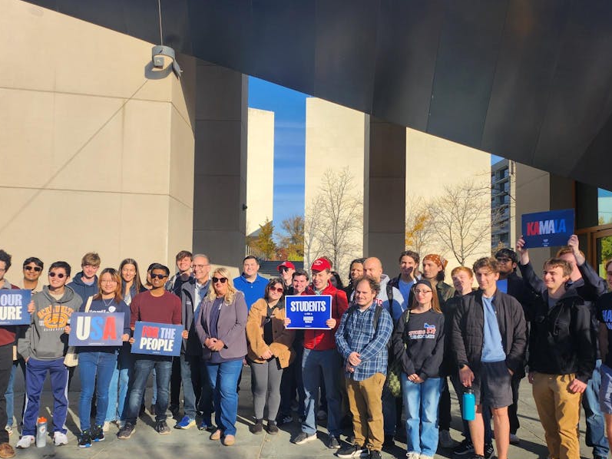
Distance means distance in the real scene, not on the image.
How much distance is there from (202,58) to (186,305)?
4.98 m

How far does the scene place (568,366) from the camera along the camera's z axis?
447 cm

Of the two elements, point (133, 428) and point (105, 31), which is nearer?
point (133, 428)

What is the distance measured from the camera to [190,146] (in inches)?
402

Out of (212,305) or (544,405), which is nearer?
(544,405)

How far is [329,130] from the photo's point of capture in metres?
52.2

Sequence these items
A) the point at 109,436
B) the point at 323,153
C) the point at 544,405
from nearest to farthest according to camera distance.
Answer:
1. the point at 544,405
2. the point at 109,436
3. the point at 323,153

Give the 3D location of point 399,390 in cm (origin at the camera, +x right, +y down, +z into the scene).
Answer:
(98, 168, 554)

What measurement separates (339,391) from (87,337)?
2766mm

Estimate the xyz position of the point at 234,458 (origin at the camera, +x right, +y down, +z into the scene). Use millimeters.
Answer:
(-701, 2255, 5238)

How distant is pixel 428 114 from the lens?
32.8 feet

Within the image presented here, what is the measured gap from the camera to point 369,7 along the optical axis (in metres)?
8.84

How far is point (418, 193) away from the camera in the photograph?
4972 centimetres

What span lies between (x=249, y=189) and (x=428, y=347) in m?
60.1

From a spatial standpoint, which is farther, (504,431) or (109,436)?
(109,436)

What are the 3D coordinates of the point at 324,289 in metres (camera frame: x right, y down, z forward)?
(0.21, 0.69, 6.14)

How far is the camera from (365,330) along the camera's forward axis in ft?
17.6

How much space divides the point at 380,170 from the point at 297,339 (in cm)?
983

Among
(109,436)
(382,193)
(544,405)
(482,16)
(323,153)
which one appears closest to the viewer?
(544,405)

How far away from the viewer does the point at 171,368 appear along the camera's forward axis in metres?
6.35

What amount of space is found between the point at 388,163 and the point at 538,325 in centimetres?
1113

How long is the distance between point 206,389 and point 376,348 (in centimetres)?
220

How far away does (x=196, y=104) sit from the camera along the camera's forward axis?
597 inches
